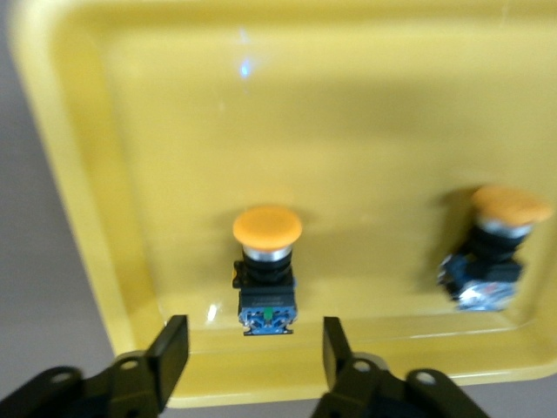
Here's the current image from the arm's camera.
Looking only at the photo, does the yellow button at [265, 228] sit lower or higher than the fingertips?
Higher
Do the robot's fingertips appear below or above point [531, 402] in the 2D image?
Above
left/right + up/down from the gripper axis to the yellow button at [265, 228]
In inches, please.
Right 0.1 in, up 1.8 in
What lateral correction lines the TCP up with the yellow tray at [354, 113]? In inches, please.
Right 2.0 in
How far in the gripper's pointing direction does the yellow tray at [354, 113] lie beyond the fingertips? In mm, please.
34 mm
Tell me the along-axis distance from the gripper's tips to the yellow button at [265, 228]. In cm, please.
2.8 cm
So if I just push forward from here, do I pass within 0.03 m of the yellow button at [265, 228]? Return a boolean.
False
